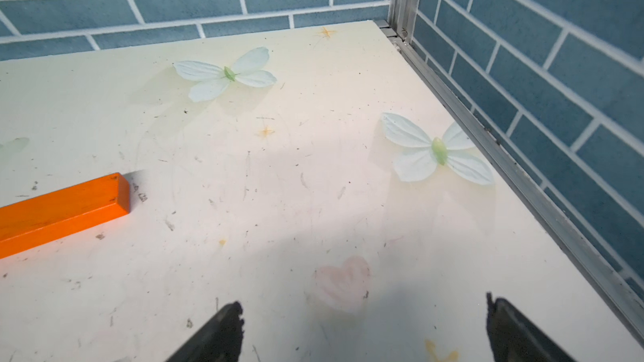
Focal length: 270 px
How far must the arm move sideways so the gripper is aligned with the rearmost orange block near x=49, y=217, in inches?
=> Left by 7.8 inches.
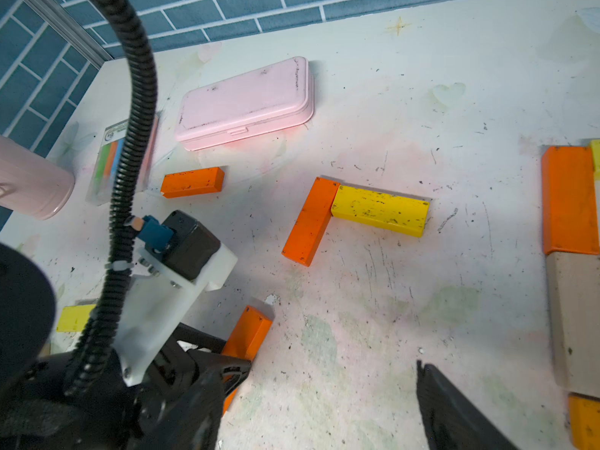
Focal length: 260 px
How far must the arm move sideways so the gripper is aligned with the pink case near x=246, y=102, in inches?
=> Left by 3.6 inches.
